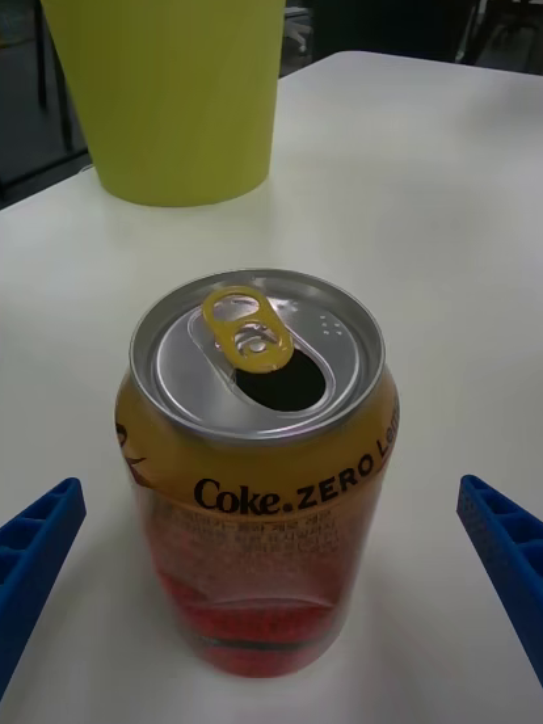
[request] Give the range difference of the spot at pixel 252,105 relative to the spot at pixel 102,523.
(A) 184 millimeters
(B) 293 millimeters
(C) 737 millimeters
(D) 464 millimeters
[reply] (A)
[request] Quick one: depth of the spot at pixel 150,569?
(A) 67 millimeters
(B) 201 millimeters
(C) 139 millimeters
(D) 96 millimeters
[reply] (B)
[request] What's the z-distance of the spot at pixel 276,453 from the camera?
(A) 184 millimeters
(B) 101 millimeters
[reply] (B)
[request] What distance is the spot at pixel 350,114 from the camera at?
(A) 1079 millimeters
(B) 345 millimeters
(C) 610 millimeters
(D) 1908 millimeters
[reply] (C)
